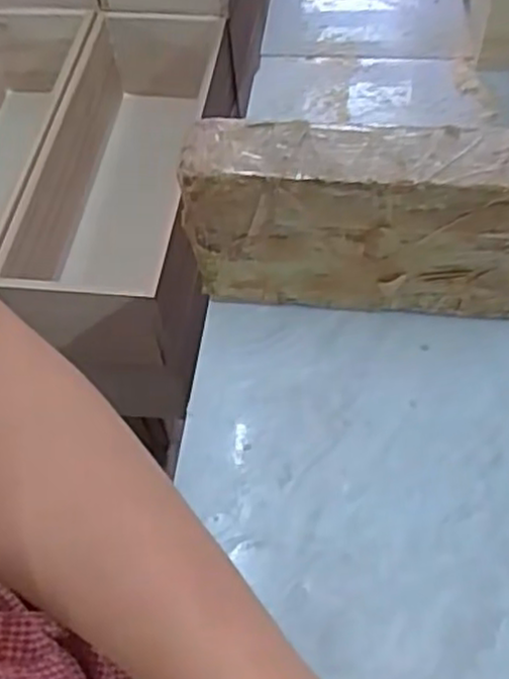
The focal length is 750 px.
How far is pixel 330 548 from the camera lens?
35.6 centimetres

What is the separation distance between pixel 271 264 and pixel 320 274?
28 mm

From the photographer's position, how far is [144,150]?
789 mm

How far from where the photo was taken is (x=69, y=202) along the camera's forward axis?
662mm

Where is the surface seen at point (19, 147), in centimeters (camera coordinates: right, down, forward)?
(-25.0, -20.5, 81.8)

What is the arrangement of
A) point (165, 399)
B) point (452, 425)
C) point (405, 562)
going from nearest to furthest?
point (405, 562), point (452, 425), point (165, 399)

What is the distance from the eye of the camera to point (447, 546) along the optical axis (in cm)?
35.1

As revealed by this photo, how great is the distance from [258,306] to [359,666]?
8.15 inches

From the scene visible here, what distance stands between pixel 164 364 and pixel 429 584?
12.76 inches

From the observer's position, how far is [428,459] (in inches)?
14.96

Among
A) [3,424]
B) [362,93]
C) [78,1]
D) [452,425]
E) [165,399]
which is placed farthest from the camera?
[78,1]

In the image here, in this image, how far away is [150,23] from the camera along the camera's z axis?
0.740 metres

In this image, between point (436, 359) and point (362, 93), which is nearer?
point (436, 359)

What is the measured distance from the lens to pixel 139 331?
1.952 feet

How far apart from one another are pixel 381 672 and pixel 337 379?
0.507 ft

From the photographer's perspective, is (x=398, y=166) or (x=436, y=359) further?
(x=436, y=359)

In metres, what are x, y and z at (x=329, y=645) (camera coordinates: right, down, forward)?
(0.034, 0.138, 0.330)

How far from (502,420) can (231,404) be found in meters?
0.145

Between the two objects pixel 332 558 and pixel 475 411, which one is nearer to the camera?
pixel 332 558

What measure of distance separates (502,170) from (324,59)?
27.3 cm

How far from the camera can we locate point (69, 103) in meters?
0.693

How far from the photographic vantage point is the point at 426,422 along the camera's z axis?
0.394m

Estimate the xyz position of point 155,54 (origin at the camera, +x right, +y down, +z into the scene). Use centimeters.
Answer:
(-10.0, -28.7, 77.2)
